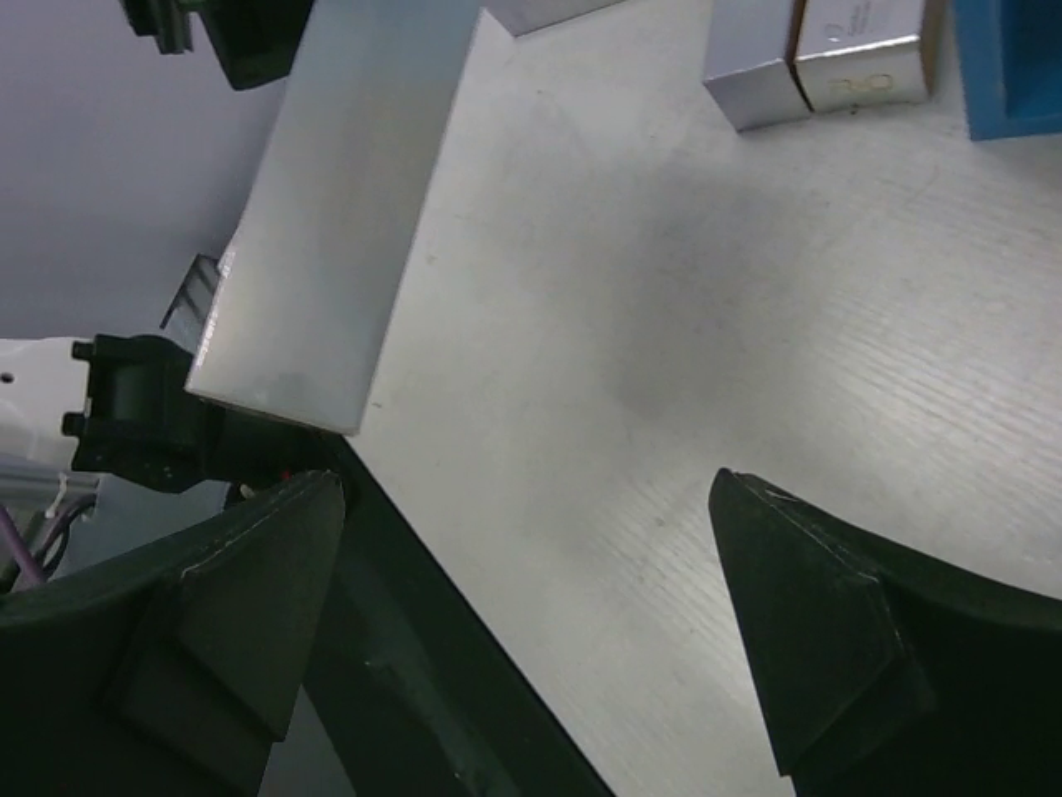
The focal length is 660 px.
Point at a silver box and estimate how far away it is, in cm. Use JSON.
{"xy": [868, 50], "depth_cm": 25.5}
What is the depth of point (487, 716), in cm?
33.5
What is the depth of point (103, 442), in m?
0.370
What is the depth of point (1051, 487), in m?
0.220
